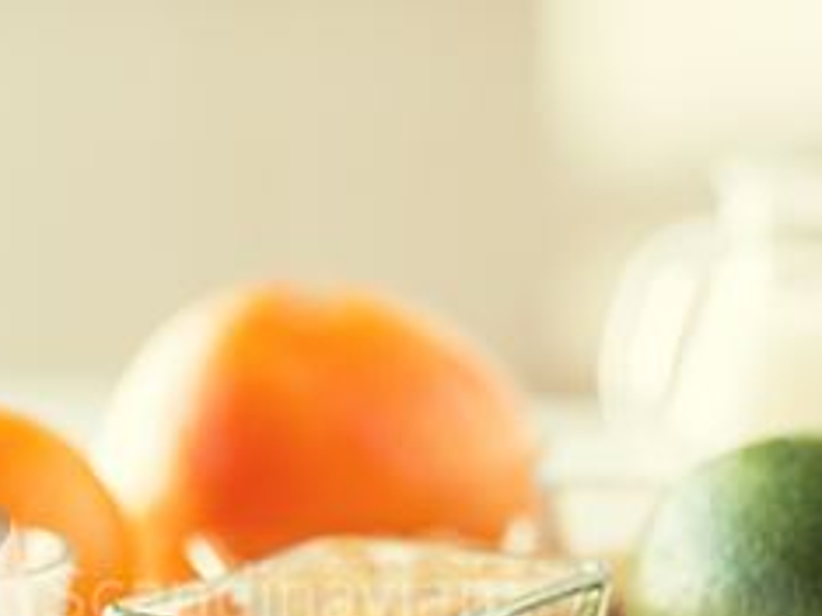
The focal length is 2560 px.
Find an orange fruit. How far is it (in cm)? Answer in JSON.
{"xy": [313, 428], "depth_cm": 72.7}
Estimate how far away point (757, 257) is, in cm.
74.8
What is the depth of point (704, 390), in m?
0.750
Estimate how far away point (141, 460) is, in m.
0.755
